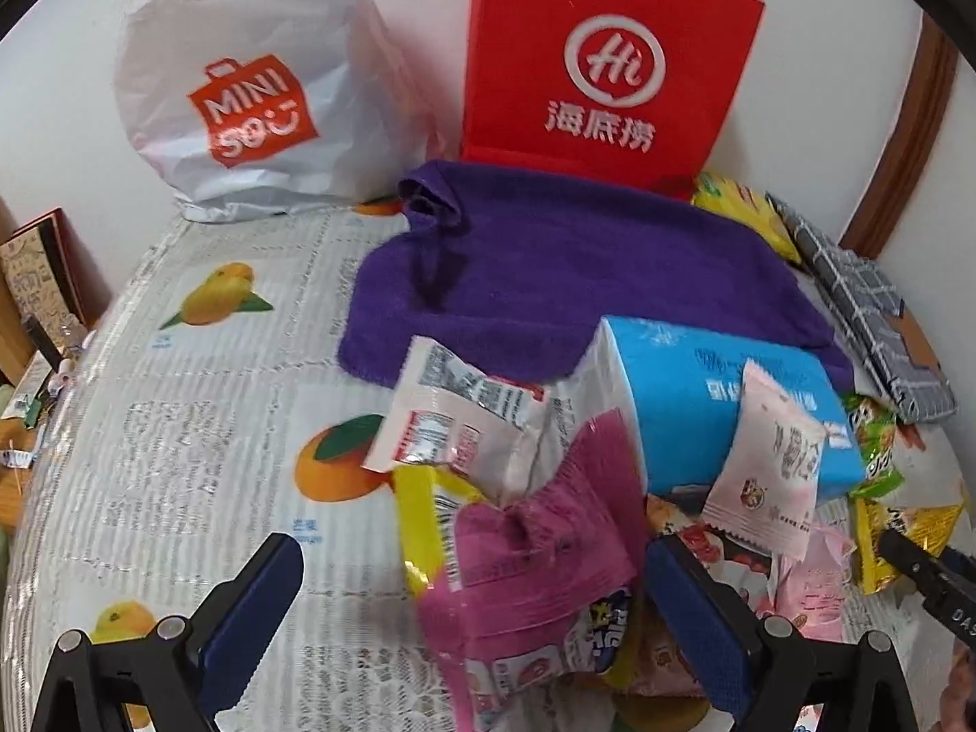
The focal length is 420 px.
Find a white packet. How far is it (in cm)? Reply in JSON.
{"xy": [456, 417], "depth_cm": 18.2}
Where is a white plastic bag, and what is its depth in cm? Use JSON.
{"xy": [267, 93], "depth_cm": 20.9}
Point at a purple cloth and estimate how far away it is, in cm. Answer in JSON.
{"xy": [506, 266], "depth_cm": 28.3}
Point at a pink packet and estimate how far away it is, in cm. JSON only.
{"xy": [761, 498], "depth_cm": 12.5}
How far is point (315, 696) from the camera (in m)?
0.131
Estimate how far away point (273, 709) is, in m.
0.124
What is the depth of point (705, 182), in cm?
35.0
